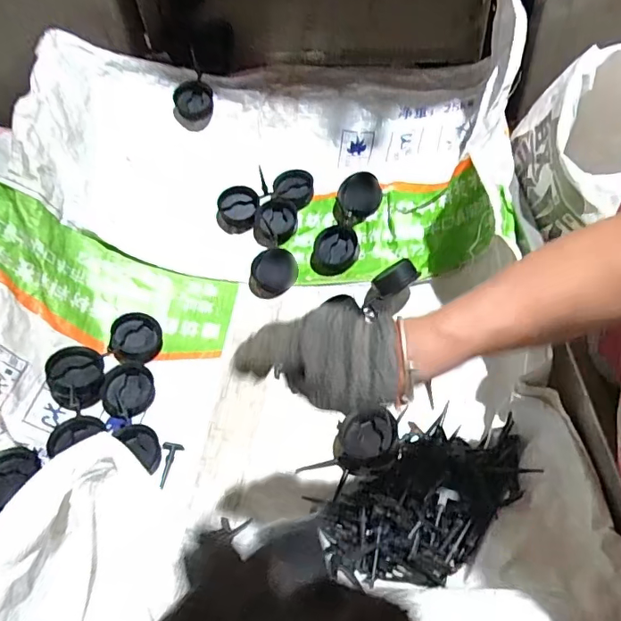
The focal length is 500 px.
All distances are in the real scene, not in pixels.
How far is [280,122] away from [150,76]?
9.75 inches

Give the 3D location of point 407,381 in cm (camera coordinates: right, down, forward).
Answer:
(6.6, 4.8, 34.0)

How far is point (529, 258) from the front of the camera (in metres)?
0.350

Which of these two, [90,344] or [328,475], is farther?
[90,344]

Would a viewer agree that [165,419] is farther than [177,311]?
No

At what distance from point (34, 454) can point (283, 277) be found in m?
0.433

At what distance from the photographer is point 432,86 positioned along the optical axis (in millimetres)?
930

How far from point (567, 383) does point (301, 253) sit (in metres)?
0.466

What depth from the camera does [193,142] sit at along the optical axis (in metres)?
0.930

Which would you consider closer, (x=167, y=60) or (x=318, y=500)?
(x=318, y=500)

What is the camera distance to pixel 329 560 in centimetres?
55.6

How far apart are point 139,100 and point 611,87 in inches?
30.30

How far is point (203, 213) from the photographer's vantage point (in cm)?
88.1

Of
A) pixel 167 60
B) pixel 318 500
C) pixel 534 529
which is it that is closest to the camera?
pixel 534 529

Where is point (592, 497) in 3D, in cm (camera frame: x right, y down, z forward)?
(26.1, 17.3, 46.3)

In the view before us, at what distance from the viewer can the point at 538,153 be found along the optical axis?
0.683m

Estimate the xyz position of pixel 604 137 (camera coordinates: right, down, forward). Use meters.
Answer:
(0.455, -0.267, 0.774)

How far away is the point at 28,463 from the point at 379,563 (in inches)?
18.02

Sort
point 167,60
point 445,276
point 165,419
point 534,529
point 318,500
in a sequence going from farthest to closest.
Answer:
point 167,60, point 445,276, point 165,419, point 318,500, point 534,529

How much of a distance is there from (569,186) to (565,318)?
0.346m

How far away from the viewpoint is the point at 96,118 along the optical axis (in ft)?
2.823

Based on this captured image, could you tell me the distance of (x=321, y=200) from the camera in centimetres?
90.6

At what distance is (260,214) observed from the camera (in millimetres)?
884
